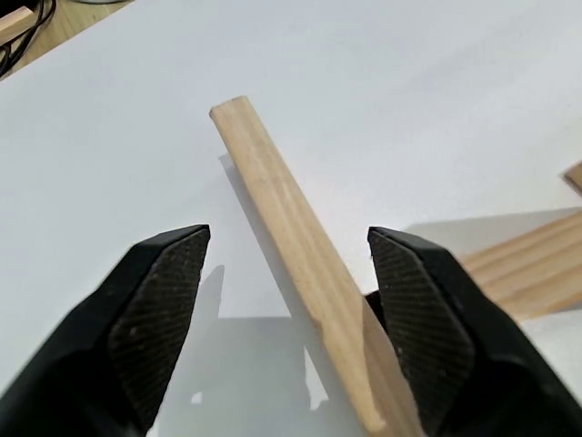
[request] How far from the camera would you say pixel (300,256) is? Answer in cm. Digits only.
[reply] 10.9
[request] Camera-to-pixel (483,186) range? Answer in cm. Digits only.
[reply] 13.2
[request] how far away is pixel (275,320) from the camera in this shot
Answer in cm. Digits only.
[reply] 12.7
[request] How far from the leg at pixel (274,191) is pixel (382,412)? Answer in cm. Digits only.
[reply] 8.9
